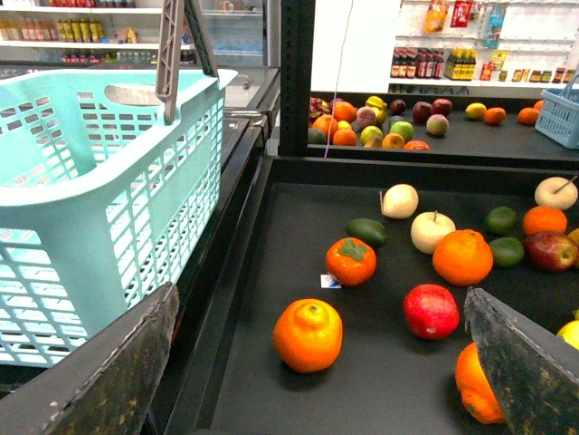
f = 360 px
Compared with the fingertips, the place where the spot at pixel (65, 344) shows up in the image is lower.
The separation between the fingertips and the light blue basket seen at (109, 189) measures 174 millimetres.
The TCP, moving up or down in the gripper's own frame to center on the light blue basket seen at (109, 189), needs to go 25 millimetres down.
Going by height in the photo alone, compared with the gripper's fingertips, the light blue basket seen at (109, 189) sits higher.
